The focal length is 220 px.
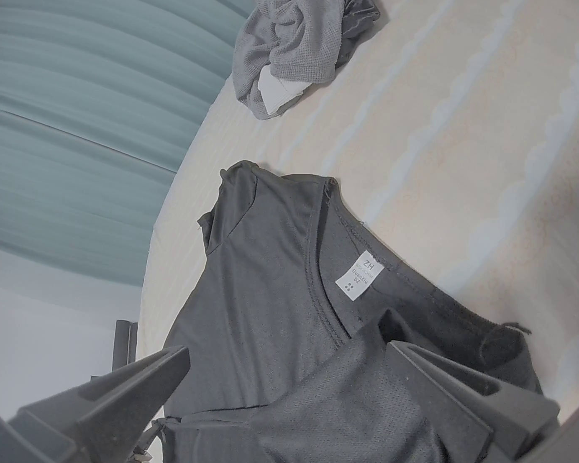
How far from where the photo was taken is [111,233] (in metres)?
1.67

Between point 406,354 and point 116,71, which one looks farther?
point 116,71

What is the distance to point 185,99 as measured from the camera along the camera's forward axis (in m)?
1.22

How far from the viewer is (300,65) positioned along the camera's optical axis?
0.746 ft

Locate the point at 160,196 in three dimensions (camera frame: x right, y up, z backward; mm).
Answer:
(-1075, 297, -1629)

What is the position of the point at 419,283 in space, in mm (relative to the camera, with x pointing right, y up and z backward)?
(76, -30, -114)

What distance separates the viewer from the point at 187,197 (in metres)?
0.72

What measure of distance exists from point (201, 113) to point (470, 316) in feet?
5.42

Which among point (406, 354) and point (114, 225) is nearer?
point (406, 354)

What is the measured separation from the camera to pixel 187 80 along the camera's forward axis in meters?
1.14

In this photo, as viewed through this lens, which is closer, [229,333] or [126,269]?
[229,333]

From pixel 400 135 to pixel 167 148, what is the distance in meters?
1.67

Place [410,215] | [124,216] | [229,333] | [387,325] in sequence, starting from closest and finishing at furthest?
[387,325] → [410,215] → [229,333] → [124,216]

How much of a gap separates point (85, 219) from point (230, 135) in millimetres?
1929

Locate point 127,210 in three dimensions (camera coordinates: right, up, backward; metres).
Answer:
(-1.392, 0.196, -1.594)

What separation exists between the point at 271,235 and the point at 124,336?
2491 mm

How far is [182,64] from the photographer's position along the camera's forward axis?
106.7 centimetres

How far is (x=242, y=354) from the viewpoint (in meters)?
0.22

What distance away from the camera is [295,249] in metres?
0.20

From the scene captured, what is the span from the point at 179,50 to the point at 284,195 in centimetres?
148.4

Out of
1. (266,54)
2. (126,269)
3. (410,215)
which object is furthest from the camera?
(126,269)

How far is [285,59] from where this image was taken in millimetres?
231

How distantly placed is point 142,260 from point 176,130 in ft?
4.82
